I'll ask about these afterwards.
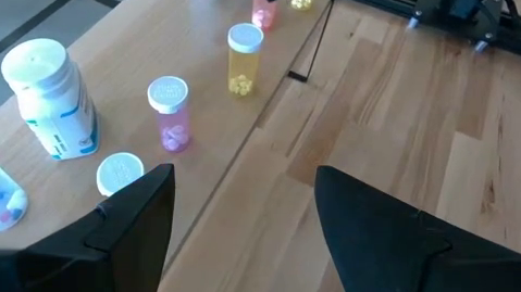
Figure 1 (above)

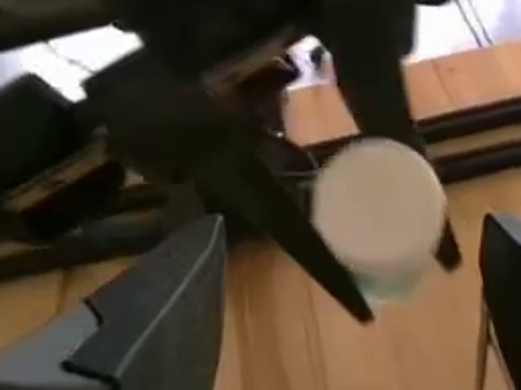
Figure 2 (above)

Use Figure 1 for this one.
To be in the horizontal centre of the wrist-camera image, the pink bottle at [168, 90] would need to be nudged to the right.
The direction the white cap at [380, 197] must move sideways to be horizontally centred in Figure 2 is left.
